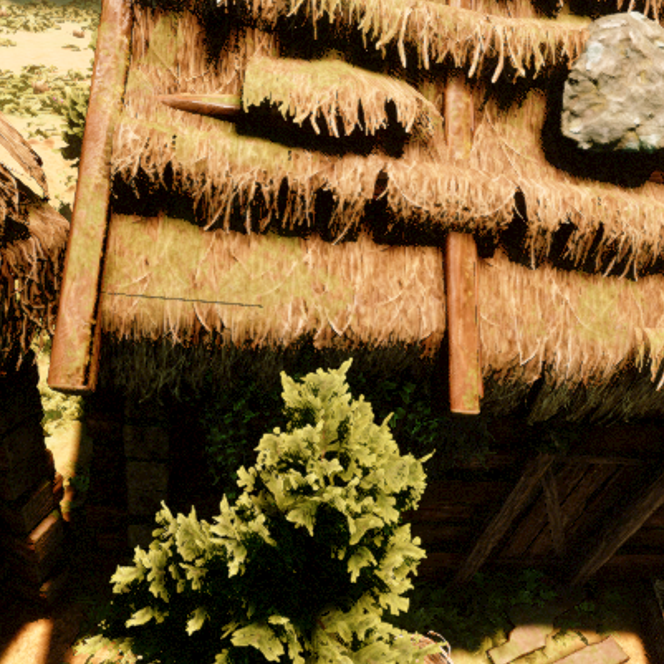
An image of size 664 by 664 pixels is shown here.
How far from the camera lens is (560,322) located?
3365 mm

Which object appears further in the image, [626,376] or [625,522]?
[625,522]

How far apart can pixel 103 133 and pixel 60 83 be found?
1264 cm

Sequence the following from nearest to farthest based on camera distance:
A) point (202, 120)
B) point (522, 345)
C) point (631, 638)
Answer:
point (202, 120) < point (522, 345) < point (631, 638)

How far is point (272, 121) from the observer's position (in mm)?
3001

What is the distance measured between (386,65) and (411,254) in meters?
1.21

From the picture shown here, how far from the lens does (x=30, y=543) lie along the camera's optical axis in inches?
153

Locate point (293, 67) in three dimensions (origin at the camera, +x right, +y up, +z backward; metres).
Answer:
(-0.23, 1.51, -3.08)

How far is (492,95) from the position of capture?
11.6ft

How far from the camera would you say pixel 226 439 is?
3852 millimetres

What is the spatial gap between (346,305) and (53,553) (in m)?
3.46

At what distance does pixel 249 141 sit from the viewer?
9.54ft

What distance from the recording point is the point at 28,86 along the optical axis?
12.6 m

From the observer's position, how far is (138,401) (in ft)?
10.3

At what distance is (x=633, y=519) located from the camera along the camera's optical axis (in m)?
5.22

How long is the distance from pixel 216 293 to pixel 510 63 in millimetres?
2392

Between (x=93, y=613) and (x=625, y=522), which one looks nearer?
(x=93, y=613)

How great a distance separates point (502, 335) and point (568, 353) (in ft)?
1.52

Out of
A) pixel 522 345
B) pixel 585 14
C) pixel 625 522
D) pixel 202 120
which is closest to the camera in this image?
pixel 202 120

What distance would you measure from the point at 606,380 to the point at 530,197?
4.16ft

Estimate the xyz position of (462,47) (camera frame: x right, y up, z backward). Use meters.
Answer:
(0.80, 1.75, -3.37)

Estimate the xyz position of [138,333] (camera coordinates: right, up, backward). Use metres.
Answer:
(-1.05, -0.01, -2.80)

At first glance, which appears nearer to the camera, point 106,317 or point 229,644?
point 106,317
